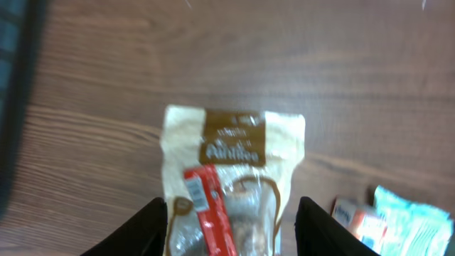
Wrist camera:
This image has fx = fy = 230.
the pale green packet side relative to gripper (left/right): right
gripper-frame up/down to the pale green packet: 11.5 cm down
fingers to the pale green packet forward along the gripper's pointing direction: 9.6 cm
